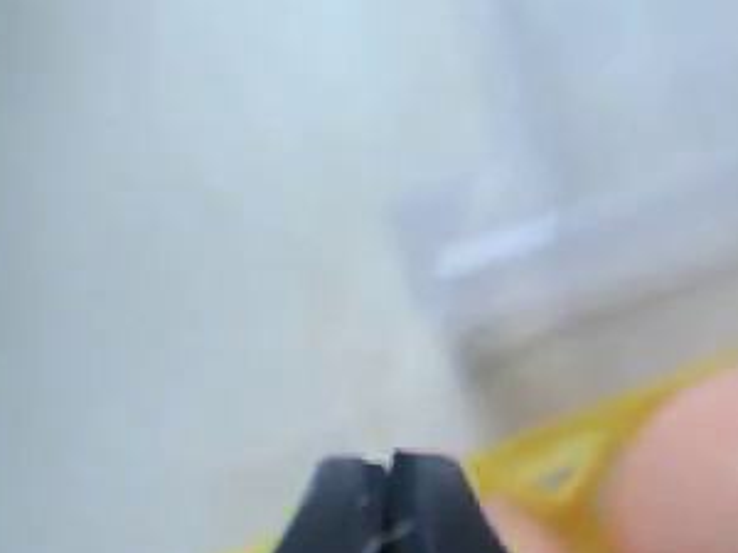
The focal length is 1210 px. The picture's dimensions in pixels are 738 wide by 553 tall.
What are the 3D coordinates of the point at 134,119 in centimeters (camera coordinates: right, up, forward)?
(-4.9, 3.3, 25.5)

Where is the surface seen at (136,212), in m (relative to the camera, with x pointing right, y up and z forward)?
(-0.049, 0.013, 0.254)

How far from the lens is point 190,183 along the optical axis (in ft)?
0.829

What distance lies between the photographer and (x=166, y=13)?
0.253 m

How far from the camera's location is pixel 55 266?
0.842ft

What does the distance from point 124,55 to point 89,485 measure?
9.0 centimetres

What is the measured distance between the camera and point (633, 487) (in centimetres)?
18.2

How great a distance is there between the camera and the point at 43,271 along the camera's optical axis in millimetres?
257

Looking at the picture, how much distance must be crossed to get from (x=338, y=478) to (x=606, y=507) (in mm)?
89

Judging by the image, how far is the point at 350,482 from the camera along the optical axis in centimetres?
10.9

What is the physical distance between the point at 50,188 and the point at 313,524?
0.567 ft

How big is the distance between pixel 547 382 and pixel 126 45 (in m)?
0.112

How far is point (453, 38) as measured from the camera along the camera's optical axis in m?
0.244

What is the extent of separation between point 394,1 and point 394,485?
0.156m

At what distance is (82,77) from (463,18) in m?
0.081

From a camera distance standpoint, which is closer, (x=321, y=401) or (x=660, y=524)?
(x=660, y=524)

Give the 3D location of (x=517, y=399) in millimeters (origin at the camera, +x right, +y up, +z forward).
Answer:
(30, -25, 242)

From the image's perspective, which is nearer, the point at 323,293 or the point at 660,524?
the point at 660,524

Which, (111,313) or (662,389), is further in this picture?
(111,313)

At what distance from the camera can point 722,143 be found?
23.7cm

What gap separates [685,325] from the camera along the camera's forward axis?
9.40 inches
